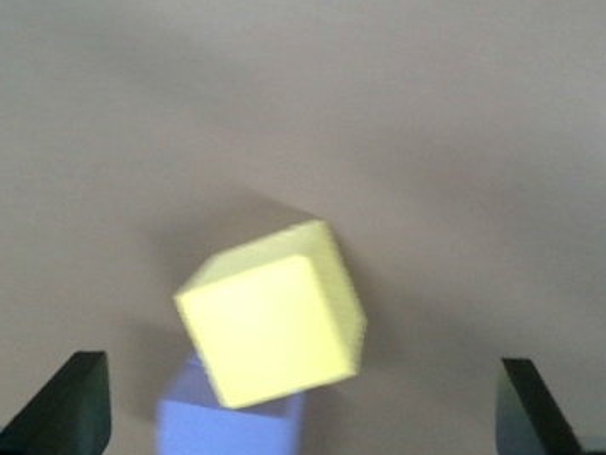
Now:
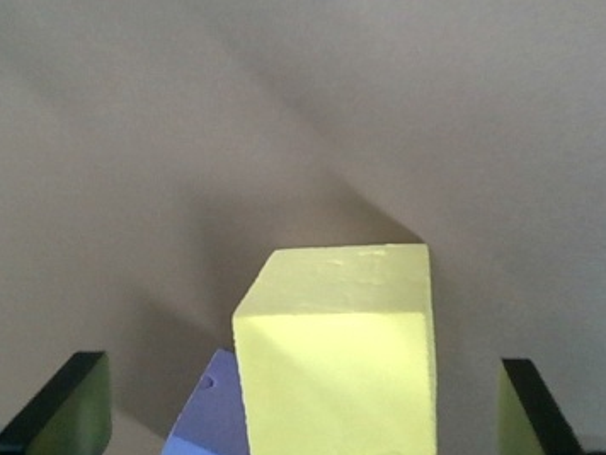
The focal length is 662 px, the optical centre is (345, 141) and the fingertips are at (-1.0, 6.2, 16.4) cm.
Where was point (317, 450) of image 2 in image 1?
[269, 379]
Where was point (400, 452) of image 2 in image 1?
[326, 365]
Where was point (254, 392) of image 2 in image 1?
[210, 348]
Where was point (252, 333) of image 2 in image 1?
[194, 303]
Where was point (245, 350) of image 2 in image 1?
[194, 318]
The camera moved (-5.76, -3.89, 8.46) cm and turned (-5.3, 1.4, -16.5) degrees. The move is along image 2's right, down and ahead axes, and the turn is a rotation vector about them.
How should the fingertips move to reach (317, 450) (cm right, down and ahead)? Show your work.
In image 1: (269, 379)
Lens distortion: small
With the camera's turn undone = (269, 379) rotated by (5.3, -1.4, 16.5) degrees = (200, 281)
Disparity in y = 281 - 450 = -169 px
Pixels from centre = 281 - 141 = 140 px
Depth = (focal length * move down - pixels from centre * move ahead) / disparity = (662 * (-3.89) - 140 * 8.46) / (-169) = (-2575.18 - 1184.4) / (-169) = -3759.58 / (-169) = 22.2 cm
Right of the camera = (x - centre x) * depth / focal length = (317 - 345) * 22.2 / 662 = -0.9 cm
Down from the camera = (y - centre y) * depth / focal length = (450 - 141) * 22.2 / 662 = 10.4 cm
From the fingertips = (right, down, depth) - fingertips = (-0.9, 10.4, 22.2) - (-1.0, 6.2, 16.4) = (0.1, 4.2, 5.8) cm
Would the fingertips close on that exact spot? no
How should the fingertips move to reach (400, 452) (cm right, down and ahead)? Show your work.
In image 1: (326, 365)
Lens distortion: small
With the camera's turn undone = (326, 365) rotated by (5.3, -1.4, 16.5) degrees = (258, 283)
Disparity in y = 283 - 452 = -169 px
Pixels from centre = 283 - 141 = 142 px
Depth = (focal length * move down - pixels from centre * move ahead) / disparity = (662 * (-3.89) - 142 * 8.46) / (-169) = (-2575.18 - 1201.32) / (-169) = -3776.5 / (-169) = 22.3 cm
Right of the camera = (x - centre x) * depth / focal length = (400 - 345) * 22.3 / 662 = 1.9 cm
Down from the camera = (y - centre y) * depth / focal length = (452 - 141) * 22.3 / 662 = 10.5 cm
From the fingertips = (right, down, depth) - fingertips = (1.9, 10.5, 22.3) - (-1.0, 6.2, 16.4) = (2.9, 4.3, 5.9) cm
Would the fingertips close on that exact spot? no
